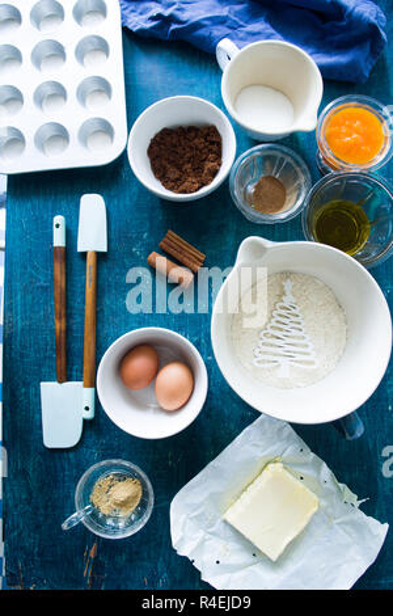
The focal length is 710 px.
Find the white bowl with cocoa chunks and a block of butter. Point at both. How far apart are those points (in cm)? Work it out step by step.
White bowl with cocoa chunks: at (181, 148), depth ≈ 80.5 cm
Block of butter: at (273, 510), depth ≈ 79.4 cm
Gap in the image plane ≈ 42.2 cm
Depth gap = 80.5 - 79.4 = 1.1 cm
Distance = √(gap in the image plane² + depth gap²) = √(42.2² + 1.1²) = 42.2 cm
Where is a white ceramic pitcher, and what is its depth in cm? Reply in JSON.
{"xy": [275, 76], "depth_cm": 79.3}
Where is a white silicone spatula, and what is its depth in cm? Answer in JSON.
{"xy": [59, 392], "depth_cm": 81.5}
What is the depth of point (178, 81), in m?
0.84
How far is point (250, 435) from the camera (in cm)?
80.6
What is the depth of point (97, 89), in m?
0.85
